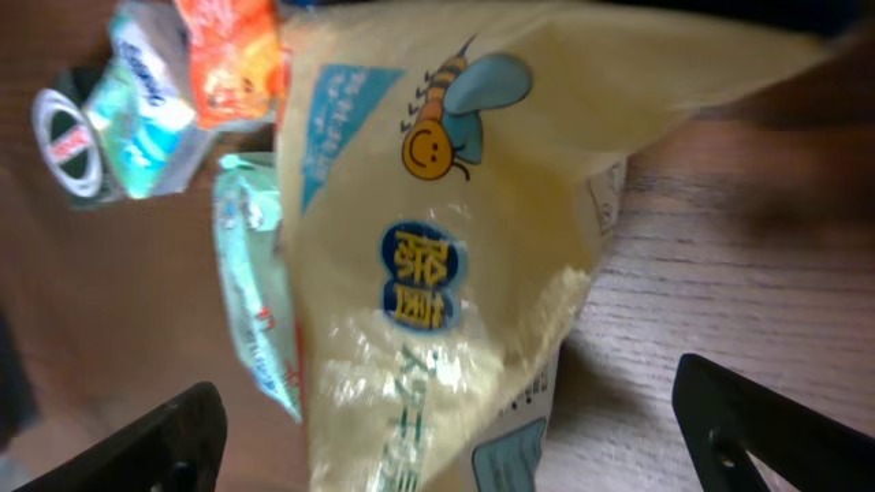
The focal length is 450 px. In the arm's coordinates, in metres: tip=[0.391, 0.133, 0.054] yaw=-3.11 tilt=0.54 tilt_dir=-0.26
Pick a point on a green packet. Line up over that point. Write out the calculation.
Green packet: at (248, 211)
Where the gripper would land: (532, 299)
Offset right in the picture ~ -0.086 m
Offset up in the picture ~ 0.029 m
Picture right, in the arm's axes = (cos(yaw), sin(yaw)) = (cos(-3.11), sin(-3.11)) = (-1.000, -0.032)
Picture up, in the arm's axes = (-sin(yaw), cos(yaw)) = (0.032, -1.000)
Move = offset right * picture right + offset up * picture up = -0.086 * (-1.000, -0.032) + 0.029 * (0.032, -1.000) = (0.087, -0.026) m
Goal = tip + move = (0.391, 0.133) + (0.087, -0.026) = (0.478, 0.107) m
Length of the move = sqrt(0.087**2 + (-0.026)**2) = 0.091 m
Lined up to begin with (within 0.02 m)? 0.091 >= 0.02, so no
